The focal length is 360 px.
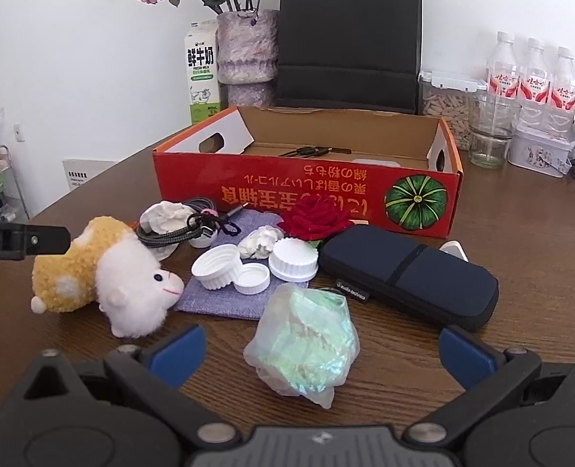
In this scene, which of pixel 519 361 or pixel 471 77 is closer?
pixel 519 361

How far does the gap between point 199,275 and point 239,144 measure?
0.329 metres

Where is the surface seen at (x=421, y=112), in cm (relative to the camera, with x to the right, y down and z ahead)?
(22.8, -21.2, 56.8)

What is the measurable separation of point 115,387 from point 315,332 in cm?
11.5

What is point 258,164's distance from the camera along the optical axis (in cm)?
34.9

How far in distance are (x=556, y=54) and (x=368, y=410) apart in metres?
0.691

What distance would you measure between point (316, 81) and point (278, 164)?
342 mm

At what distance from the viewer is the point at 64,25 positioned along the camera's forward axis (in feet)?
2.922

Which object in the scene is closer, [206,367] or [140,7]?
[206,367]

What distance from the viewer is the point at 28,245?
177mm

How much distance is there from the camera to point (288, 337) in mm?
176

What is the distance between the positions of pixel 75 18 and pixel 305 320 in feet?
4.061

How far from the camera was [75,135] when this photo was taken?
1.107 meters

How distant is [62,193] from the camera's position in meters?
1.312

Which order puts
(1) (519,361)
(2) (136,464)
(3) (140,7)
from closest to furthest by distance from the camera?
(2) (136,464) < (1) (519,361) < (3) (140,7)

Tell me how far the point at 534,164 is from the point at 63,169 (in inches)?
59.82

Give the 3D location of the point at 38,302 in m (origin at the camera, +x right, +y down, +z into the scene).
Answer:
(-0.204, 0.053, 0.237)

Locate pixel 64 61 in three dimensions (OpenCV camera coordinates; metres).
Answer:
(-0.788, -0.593, 0.964)

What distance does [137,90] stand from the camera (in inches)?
35.78

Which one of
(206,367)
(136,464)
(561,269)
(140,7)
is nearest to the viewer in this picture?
(136,464)

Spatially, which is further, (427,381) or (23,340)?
(23,340)

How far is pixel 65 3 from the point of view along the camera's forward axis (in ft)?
2.771

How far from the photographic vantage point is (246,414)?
0.192m
